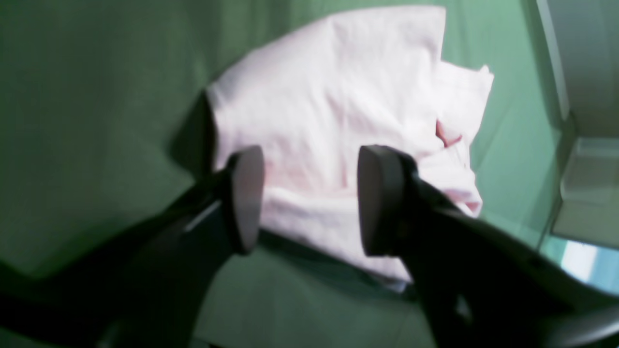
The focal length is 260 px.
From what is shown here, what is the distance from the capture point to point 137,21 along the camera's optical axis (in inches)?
6.01

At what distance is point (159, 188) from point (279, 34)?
142 millimetres

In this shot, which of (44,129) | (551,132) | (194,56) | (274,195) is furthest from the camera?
(551,132)

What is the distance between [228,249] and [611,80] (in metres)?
0.85

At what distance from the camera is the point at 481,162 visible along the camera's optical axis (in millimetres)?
405

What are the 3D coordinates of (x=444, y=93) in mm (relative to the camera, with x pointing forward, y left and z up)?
(324, -161, 104)

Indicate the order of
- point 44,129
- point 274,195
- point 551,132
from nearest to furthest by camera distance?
point 44,129 → point 274,195 → point 551,132

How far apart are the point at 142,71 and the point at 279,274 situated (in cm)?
17.6

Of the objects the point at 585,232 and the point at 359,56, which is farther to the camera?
the point at 585,232

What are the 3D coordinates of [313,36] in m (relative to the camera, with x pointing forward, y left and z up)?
(0.217, 0.001, 0.117)

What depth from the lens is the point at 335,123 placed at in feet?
0.78

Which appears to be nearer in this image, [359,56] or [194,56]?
[194,56]

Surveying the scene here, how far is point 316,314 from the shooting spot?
0.814 feet

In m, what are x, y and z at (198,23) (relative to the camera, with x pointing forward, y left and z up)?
(0.170, 0.076, 0.100)

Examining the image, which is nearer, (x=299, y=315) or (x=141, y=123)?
(x=141, y=123)

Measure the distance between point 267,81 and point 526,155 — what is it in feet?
1.79

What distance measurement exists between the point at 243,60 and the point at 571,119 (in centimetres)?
83.9

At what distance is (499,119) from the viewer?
42.3 cm

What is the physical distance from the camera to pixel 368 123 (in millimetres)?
259

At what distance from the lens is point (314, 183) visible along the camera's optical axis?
0.23 metres

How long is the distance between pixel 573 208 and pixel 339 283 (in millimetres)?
732

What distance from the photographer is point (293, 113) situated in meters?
0.21

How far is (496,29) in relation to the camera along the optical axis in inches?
15.30
